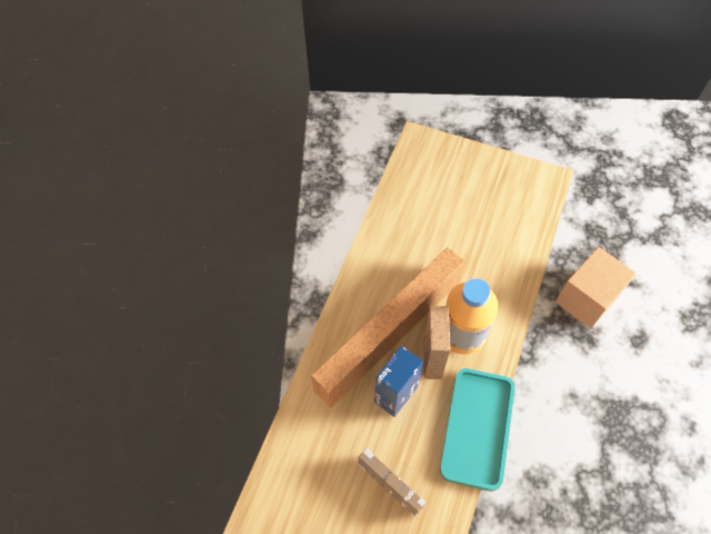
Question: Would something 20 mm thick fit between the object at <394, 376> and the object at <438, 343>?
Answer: no

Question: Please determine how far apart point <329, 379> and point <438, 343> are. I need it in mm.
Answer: 131

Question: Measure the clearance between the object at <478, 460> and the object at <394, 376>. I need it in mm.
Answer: 43

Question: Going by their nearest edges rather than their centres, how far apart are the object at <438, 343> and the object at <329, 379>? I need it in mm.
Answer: 19

